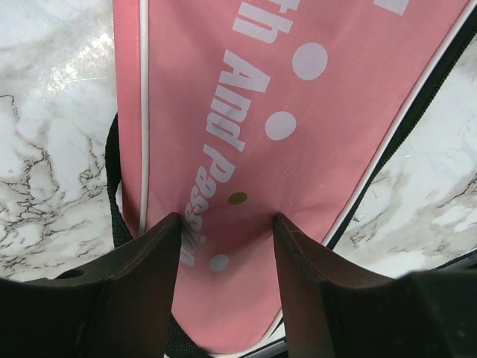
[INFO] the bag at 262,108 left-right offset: Right 0.6 in
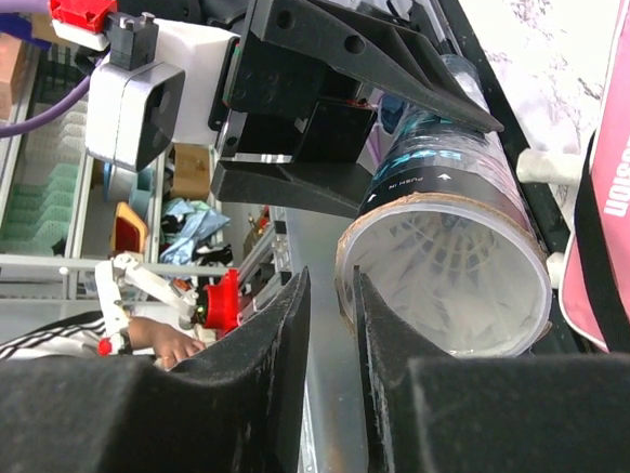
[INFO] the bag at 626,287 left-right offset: Right 7.3 in
